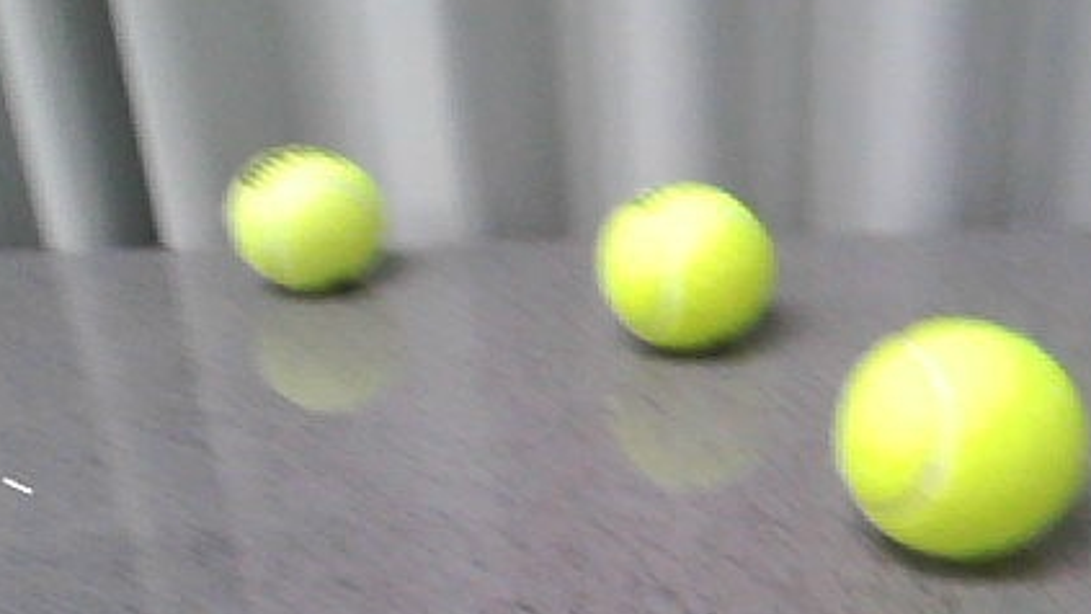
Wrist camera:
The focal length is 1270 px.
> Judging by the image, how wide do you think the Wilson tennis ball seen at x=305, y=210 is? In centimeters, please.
I'd put it at 6.8 centimeters.
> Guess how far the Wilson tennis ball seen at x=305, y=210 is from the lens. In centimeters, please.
Somewhere near 56.9 centimeters.
